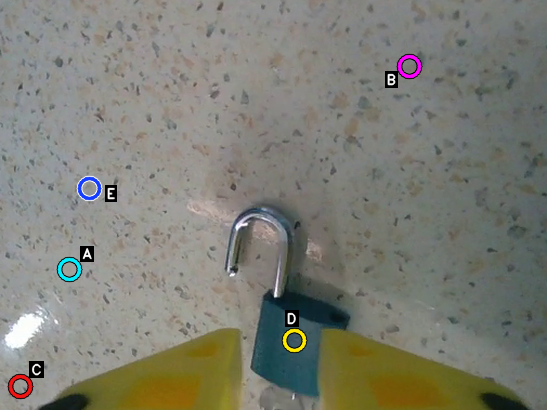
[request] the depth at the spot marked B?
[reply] About 10cm
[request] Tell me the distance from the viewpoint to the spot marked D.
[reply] About 12cm
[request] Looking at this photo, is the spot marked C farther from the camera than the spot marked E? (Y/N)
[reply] Y
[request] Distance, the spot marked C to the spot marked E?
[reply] About 12cm
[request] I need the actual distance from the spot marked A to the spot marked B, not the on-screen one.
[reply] About 14cm
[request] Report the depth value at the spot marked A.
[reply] About 17cm
